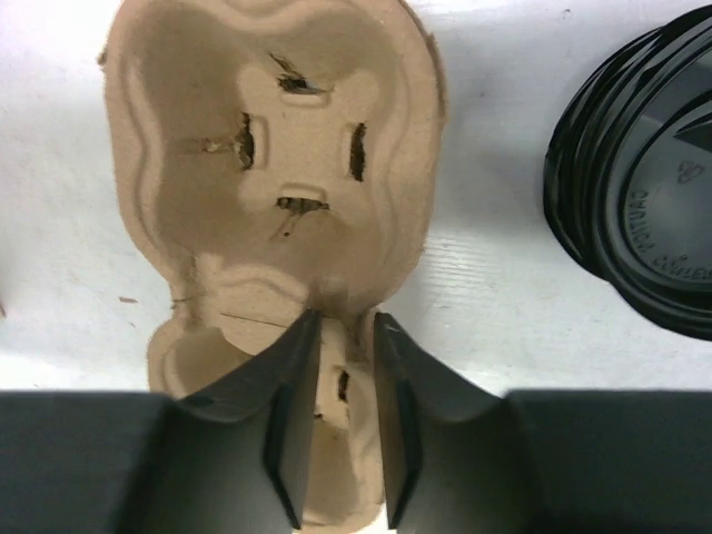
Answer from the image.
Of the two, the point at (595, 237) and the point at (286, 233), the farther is the point at (286, 233).
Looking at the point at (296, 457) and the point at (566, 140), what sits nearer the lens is the point at (296, 457).
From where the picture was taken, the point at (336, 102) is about 0.160 m away.
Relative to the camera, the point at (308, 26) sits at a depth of 0.121 m.
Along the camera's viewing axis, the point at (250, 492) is 0.060 m out.
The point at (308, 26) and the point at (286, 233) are 0.072 m apart.
